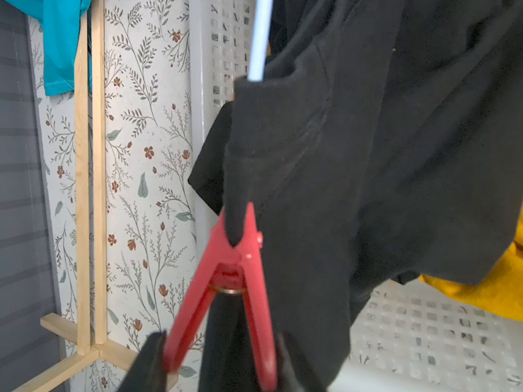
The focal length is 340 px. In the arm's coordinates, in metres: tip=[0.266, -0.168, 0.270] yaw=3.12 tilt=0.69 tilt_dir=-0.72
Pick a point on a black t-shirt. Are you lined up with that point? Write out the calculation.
Black t-shirt: at (413, 93)
Going straight down, the gripper lands at: (276, 292)
Gap right in the image ≈ 0.041 m
Gap up in the image ≈ 0.078 m
Image right, in the arm's axes = (cos(yaw), sin(yaw)) = (cos(3.12), sin(3.12)) = (-1.000, 0.022)
Image up, in the arm's axes = (-sin(yaw), cos(yaw)) = (-0.022, -1.000)
Move = gap right × image right + gap up × image up = 0.041 × (-1.000, 0.022) + 0.078 × (-0.022, -1.000) = (-0.043, -0.077) m
Goal = tip + move = (0.266, -0.168) + (-0.043, -0.077) = (0.223, -0.245) m
Distance to move = √((-0.043)² + (-0.077)²) = 0.088 m
Lined up (within 0.02 m)? 0.088 ≥ 0.02, so no
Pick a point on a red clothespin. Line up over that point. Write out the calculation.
Red clothespin: at (230, 274)
Going straight down, the gripper lands at: (276, 292)
Gap right in the image ≈ 0.004 m
Gap up in the image ≈ 0.019 m
Image right, in the arm's axes = (cos(yaw), sin(yaw)) = (cos(3.12), sin(3.12)) = (-1.000, 0.022)
Image up, in the arm's axes = (-sin(yaw), cos(yaw)) = (-0.022, -1.000)
Move = gap right × image right + gap up × image up = 0.004 × (-1.000, 0.022) + 0.019 × (-0.022, -1.000) = (-0.004, -0.019) m
Goal = tip + move = (0.266, -0.168) + (-0.004, -0.019) = (0.262, -0.187) m
Distance to move = √((-0.004)² + (-0.019)²) = 0.019 m
Lined up already (within 0.02 m)? 0.019 < 0.02, so yes
